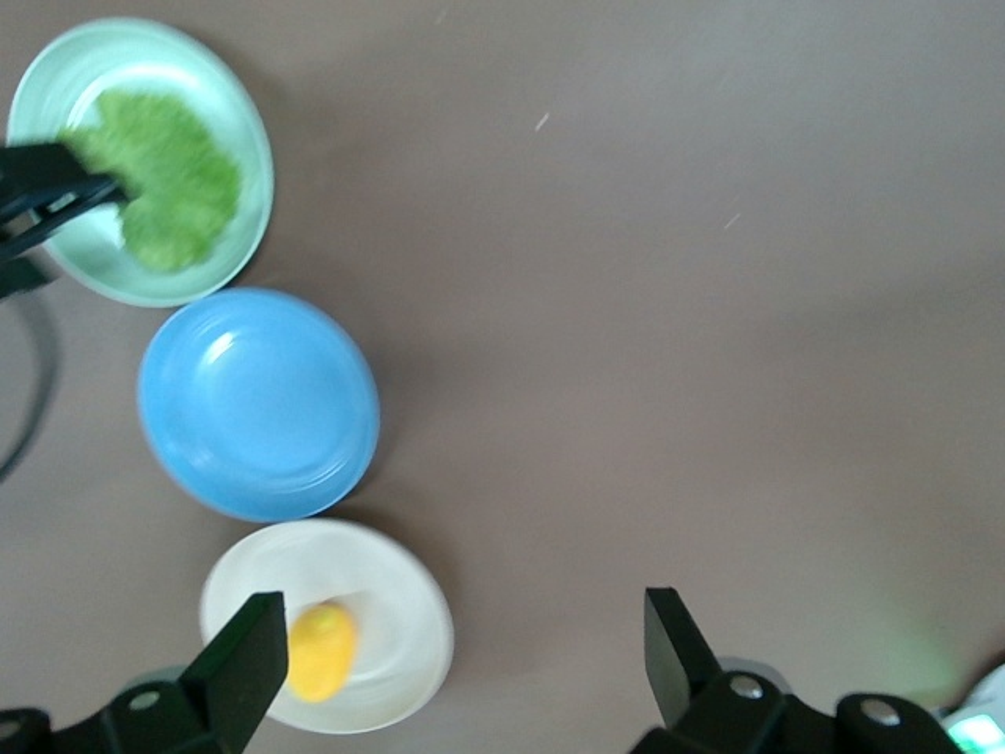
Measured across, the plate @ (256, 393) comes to 8 inches.
